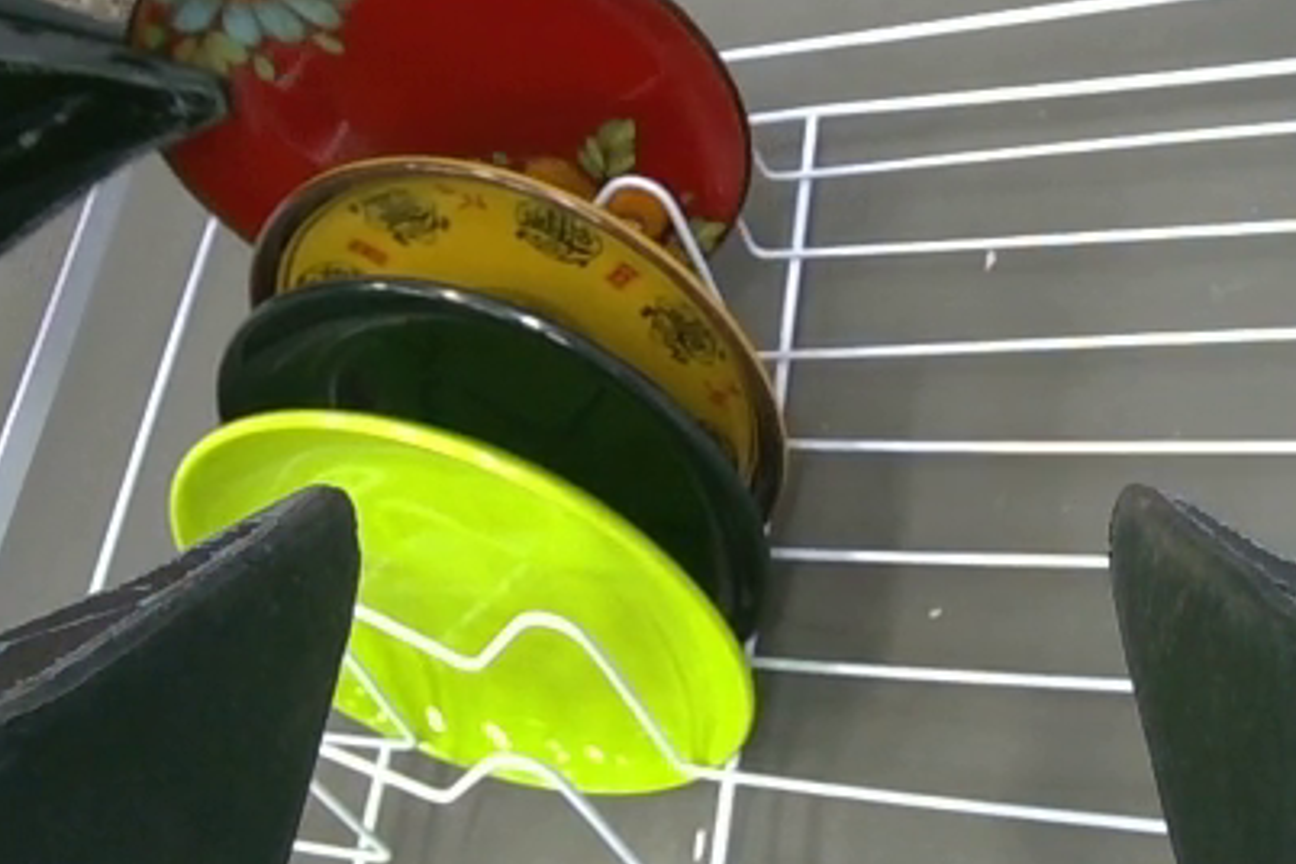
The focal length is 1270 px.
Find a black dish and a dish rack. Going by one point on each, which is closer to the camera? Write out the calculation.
Black dish: at (436, 356), depth ≈ 29.0 cm
Dish rack: at (1204, 195), depth ≈ 35.9 cm
Comparison: 29.0 < 35.9
Closer: black dish
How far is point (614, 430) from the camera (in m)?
0.287
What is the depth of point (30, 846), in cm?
8.1
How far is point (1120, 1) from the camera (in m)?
0.393
